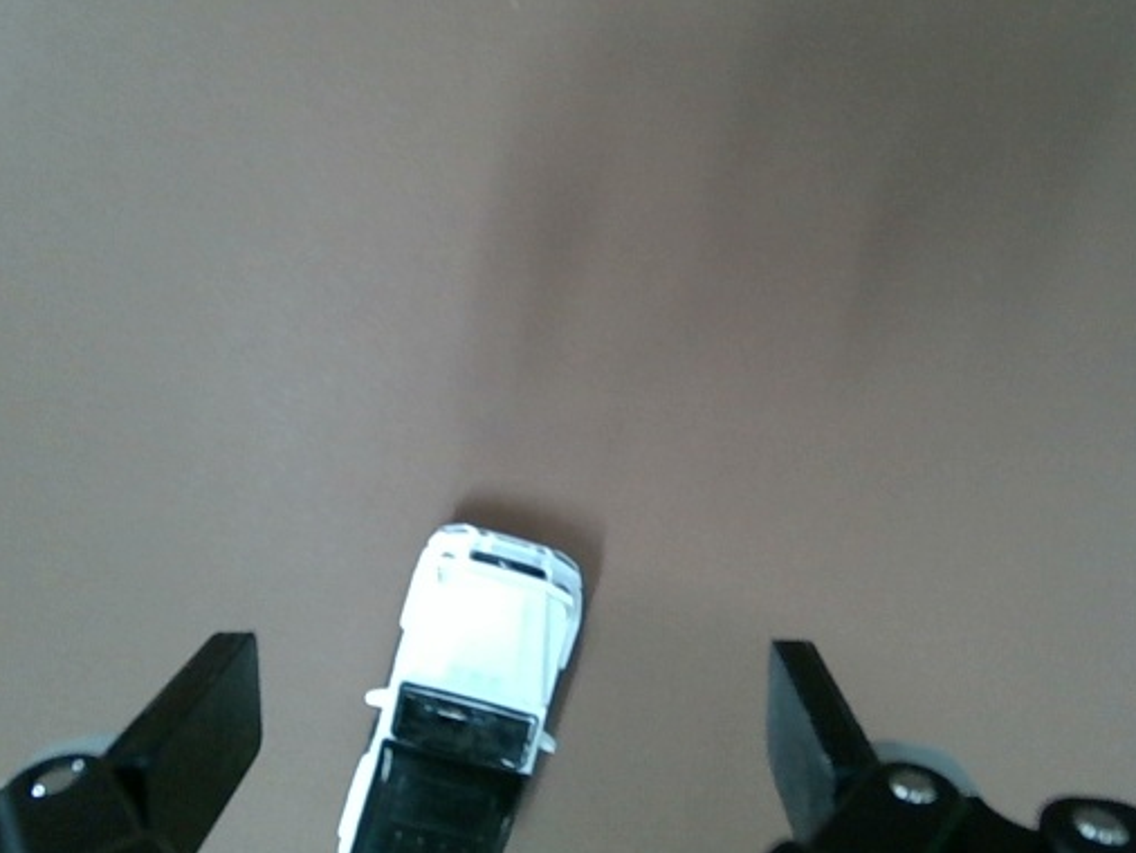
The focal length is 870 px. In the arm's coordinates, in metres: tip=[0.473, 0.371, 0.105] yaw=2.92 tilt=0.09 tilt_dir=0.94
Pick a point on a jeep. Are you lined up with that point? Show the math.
Jeep: pixel (463, 699)
Spot straight below the gripper: (552, 457)
Error right in the picture ~ -0.025 m
Error up in the picture ~ -0.061 m
Picture right, in the arm's axes = (cos(yaw), sin(yaw)) = (cos(2.92), sin(2.92)) = (-0.976, 0.220)
Picture up, in the arm's axes = (-sin(yaw), cos(yaw)) = (-0.220, -0.976)
Move = error right * picture right + error up * picture up = -0.025 * (-0.976, 0.220) + (-0.061) * (-0.220, -0.976) = (0.038, 0.054) m
New position = tip + move = (0.473, 0.371) + (0.038, 0.054) = (0.511, 0.425) m
Distance to move = sqrt(0.038**2 + 0.054**2) = 0.066 m
Lined up (within 0.02 m)? 0.066 >= 0.02, so no
